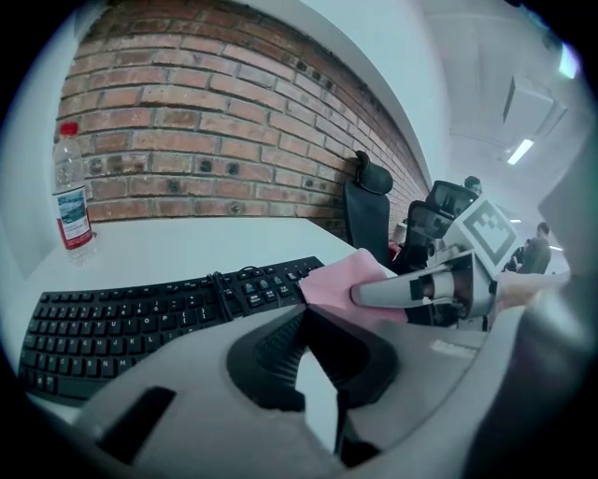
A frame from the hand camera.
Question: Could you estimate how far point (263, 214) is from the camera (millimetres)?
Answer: 489 mm, roughly.

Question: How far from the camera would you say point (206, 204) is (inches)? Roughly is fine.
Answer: Depth: 14 in.

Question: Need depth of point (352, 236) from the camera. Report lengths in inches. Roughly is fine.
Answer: 20 in.

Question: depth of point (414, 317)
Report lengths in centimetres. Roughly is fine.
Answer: Maybe 12 cm.

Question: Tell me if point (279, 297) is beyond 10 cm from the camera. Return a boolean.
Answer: True

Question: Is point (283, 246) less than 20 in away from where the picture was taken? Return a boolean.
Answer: True

